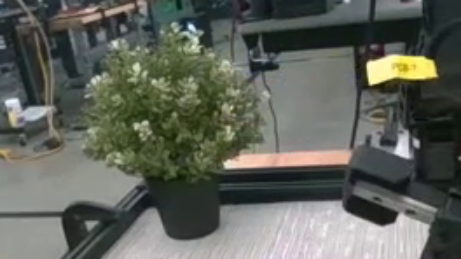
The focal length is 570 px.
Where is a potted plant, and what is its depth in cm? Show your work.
Pixel: (172, 109)
Edge pixels: (107, 57), (220, 171)
Size in the image = sqrt((220 - 107)**2 + (171 - 57)**2) = 161 px
Physical size ~ 16.1 cm
Distance = focal length * physical size / size in the image = 570 * 16.1 / 161 = 57.0 cm
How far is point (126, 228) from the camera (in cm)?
67.7
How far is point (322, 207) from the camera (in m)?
0.655
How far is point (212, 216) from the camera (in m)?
0.625
